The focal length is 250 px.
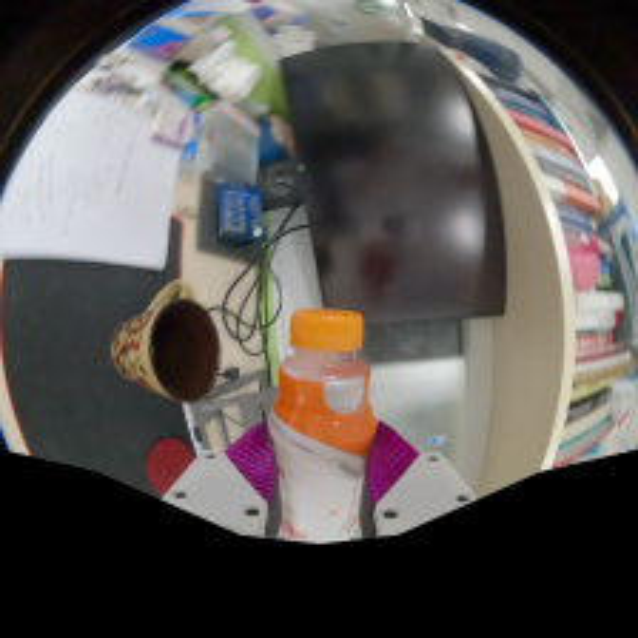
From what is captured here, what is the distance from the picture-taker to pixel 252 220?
0.397m

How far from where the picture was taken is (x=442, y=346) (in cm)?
43.4

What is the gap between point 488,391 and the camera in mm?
397

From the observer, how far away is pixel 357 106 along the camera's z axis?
0.942ft

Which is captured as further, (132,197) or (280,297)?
(280,297)

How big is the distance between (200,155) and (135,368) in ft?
1.041

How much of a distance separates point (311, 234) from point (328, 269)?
6.2cm

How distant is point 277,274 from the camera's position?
0.506 meters

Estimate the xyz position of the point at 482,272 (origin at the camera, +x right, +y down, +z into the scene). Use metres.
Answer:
(0.258, -0.073, 0.330)

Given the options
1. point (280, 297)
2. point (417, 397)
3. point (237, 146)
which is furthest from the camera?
point (280, 297)

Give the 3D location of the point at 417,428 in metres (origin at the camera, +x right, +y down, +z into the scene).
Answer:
(0.198, 0.227, 0.446)

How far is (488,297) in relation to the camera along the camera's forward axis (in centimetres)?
34.0

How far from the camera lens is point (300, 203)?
0.440m

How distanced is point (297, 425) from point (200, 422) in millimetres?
268

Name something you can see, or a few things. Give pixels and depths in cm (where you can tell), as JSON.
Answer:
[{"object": "black monitor", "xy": [394, 186], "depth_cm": 32.6}, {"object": "dark cup", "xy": [172, 348], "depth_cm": 23.6}, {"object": "clear plastic bottle", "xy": [320, 428]}]

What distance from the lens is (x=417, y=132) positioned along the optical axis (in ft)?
0.922

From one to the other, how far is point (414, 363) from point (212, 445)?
38.4cm
